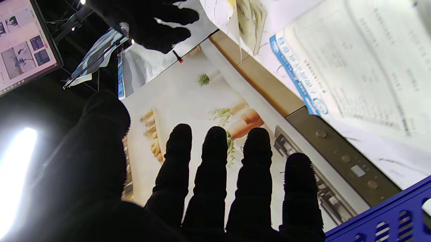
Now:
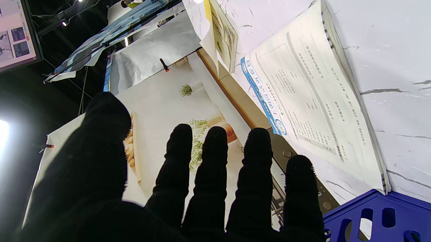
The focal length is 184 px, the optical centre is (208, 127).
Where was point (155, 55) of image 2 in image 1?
hidden
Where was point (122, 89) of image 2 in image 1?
[136, 87]
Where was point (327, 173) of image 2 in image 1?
[382, 150]
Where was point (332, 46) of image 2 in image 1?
[415, 4]
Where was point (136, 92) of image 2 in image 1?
[152, 88]
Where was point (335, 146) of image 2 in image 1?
[400, 120]
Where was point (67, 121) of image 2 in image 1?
hidden
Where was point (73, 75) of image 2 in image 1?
[89, 77]
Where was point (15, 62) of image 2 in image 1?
[39, 70]
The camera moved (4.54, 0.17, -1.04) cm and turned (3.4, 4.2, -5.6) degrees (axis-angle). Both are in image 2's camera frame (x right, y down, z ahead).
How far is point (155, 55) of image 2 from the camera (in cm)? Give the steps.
Same point in image 1: hidden, so can't triangulate
Depth by eye ≈ 236.1 cm
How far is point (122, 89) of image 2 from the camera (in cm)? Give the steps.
Same point in image 1: (136, 87)
Lens distortion: small
Without the rotation = (136, 87) rotated by (-3.4, -4.2, 5.6) degrees = (125, 90)
Parallax in x = 125 − 122 = 3 px, too small to triangulate
Depth by eye ≈ 229.8 cm
